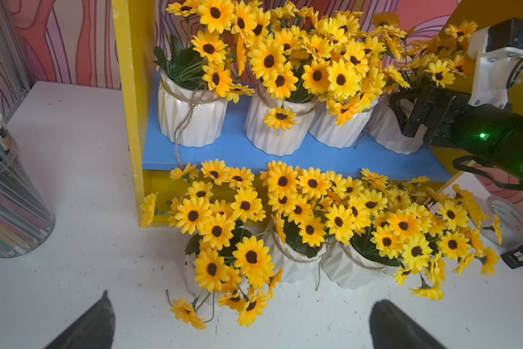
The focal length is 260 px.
how far sideways is the sunflower @ (252, 261) from the tool tip
right 1.2 centimeters
In this picture, the outer pot @ (273, 141) is left of the gripper or right?
(A) left
(B) right
B
Measured only along the gripper's pointing direction, how far away from the fingertips is the blue board @ (232, 147)?
(A) 27.5 centimeters
(B) 15.2 centimeters
A
How far up or down in the gripper frame must the TCP shift to be aligned with the twine @ (193, 100)?
up 1.6 centimeters
Is the blue board @ (232, 147) left or right of the robot hand?
(A) left
(B) right
A
For alignment with the twine @ (193, 100), what lateral step should the arm take?
(A) left 5.4 centimeters
(B) right 5.4 centimeters
A
